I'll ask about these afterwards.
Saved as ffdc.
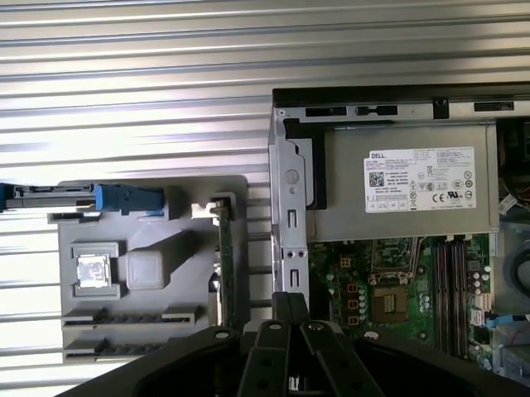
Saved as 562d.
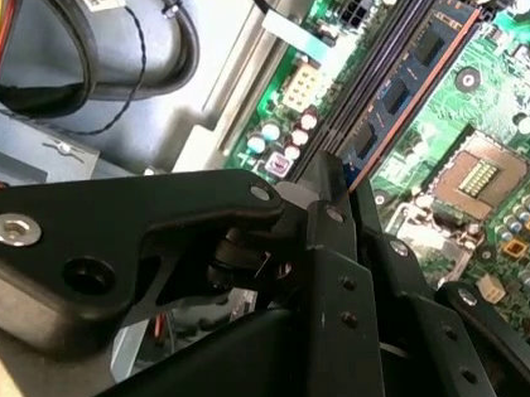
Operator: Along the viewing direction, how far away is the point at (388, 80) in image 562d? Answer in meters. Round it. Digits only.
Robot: 0.22
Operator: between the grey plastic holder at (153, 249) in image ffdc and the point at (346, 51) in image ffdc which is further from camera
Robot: point at (346, 51) in image ffdc
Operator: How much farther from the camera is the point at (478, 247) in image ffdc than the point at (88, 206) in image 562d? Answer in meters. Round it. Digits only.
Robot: 0.29
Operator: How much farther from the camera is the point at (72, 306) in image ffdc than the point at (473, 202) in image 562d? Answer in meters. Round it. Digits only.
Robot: 0.11
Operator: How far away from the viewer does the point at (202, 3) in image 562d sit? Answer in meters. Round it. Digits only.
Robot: 0.23
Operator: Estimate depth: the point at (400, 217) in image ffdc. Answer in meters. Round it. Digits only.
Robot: 0.22
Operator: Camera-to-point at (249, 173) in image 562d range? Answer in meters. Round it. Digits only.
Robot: 0.12
